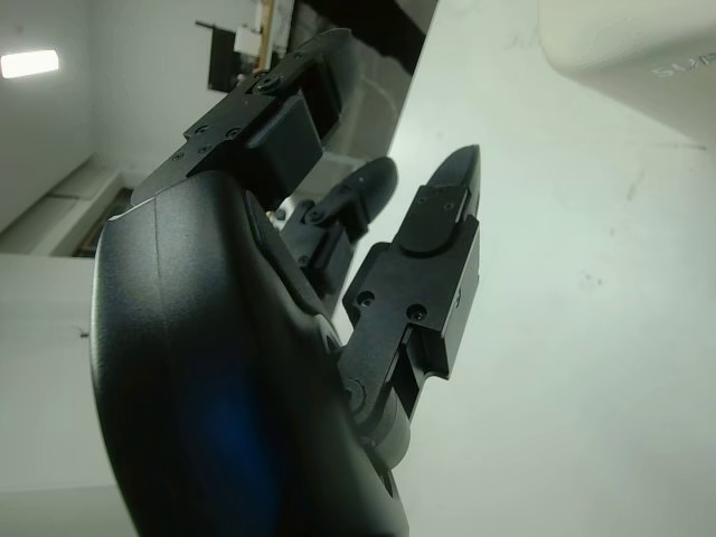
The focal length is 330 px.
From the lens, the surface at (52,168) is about 2.983 m away.
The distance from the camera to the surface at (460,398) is 0.296 m.
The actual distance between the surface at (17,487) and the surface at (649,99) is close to 1.804 m.
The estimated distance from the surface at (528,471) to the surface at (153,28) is 3.978 m.
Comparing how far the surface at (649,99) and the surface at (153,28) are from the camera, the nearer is the surface at (649,99).
